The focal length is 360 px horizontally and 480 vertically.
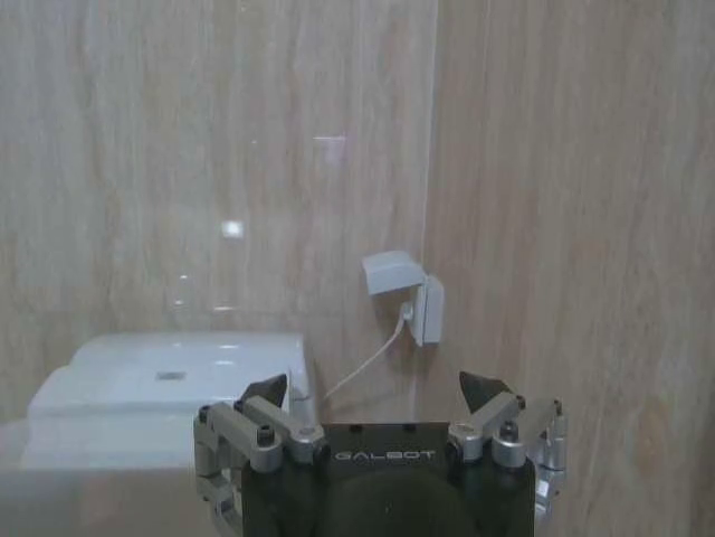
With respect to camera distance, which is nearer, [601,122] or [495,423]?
[495,423]

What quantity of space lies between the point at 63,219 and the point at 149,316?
21.6 centimetres

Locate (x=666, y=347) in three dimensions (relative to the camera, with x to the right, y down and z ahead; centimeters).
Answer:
(22.5, 4.1, 26.2)

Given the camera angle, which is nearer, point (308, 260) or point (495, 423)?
point (495, 423)

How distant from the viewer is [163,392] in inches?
21.04

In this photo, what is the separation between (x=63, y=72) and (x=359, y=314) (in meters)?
0.687

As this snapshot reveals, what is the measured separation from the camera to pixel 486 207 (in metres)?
0.534

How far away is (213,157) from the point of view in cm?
74.6

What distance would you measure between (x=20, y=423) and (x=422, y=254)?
0.713 m

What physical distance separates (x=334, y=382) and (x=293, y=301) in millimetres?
172

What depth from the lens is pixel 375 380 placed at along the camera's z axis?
0.849 metres

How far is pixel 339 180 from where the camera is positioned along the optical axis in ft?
2.568

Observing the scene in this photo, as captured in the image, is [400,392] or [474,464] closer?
[474,464]

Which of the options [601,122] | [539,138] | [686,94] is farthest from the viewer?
[539,138]

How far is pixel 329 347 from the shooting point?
0.836m

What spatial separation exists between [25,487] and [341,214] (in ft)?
1.938

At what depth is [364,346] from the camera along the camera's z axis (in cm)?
84.3

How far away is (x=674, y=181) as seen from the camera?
0.261 meters

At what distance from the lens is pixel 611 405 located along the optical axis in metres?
0.307

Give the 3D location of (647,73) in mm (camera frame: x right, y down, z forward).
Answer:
(229, -119, 285)

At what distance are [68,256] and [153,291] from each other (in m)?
0.171

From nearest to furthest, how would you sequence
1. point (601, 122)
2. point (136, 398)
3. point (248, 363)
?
point (601, 122) → point (136, 398) → point (248, 363)

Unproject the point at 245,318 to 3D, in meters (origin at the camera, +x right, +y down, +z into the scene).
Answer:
(-0.254, 0.074, 0.808)
